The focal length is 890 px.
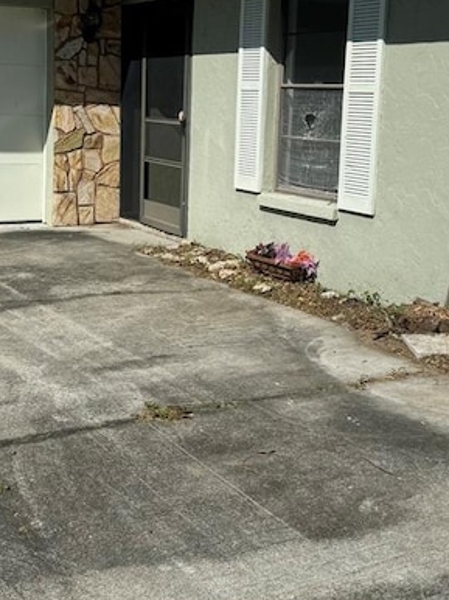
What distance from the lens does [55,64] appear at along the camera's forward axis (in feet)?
31.0

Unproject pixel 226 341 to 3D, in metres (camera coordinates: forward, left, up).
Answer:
(5.75, -0.01, -0.26)

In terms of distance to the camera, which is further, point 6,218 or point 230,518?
point 6,218

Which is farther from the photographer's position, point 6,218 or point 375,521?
point 6,218

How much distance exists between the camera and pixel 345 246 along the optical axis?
6.85 m

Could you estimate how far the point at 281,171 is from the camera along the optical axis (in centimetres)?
777

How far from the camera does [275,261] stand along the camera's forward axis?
7.25m

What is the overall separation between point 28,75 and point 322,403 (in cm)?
623

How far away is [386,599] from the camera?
2.96 meters

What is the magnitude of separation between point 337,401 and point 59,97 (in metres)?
6.00

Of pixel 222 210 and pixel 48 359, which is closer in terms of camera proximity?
pixel 48 359

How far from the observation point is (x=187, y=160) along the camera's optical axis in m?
8.85

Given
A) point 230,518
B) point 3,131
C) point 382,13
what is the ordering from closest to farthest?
point 230,518 < point 382,13 < point 3,131

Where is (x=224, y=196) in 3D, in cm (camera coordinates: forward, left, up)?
(831, 0, 98)

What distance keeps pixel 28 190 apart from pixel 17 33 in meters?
1.74

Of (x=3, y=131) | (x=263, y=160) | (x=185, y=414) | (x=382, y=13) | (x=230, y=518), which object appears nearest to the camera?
(x=230, y=518)

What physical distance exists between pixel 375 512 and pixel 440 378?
1.88 m

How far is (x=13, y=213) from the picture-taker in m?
9.84

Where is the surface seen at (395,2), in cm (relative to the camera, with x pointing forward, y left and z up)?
(612, -121, 210)

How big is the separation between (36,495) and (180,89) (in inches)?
244

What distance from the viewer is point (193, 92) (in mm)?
8628

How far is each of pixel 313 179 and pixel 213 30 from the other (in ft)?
6.41

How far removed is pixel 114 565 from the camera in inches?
121
